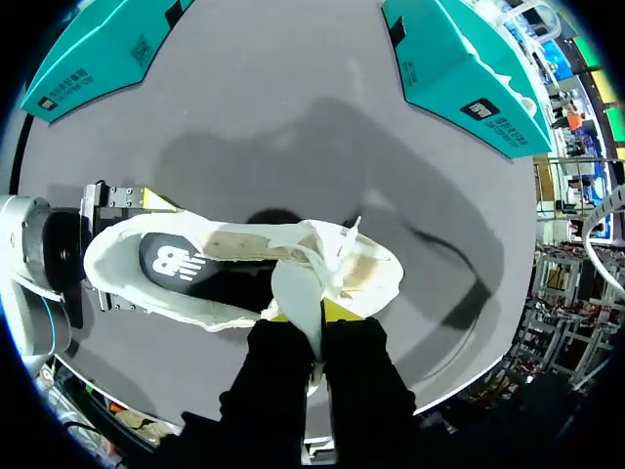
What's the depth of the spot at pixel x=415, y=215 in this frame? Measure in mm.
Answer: 255 millimetres.
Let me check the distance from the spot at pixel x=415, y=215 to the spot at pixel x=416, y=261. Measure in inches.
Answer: Estimated: 2.5 inches.
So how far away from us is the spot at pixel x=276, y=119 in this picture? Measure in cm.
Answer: 21.3 centimetres or so.
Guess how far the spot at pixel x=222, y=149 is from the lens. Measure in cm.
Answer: 20.1 centimetres.
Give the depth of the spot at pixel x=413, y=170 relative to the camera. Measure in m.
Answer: Around 0.253 metres.
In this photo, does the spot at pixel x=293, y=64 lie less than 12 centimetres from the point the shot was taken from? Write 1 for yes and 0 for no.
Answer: 0
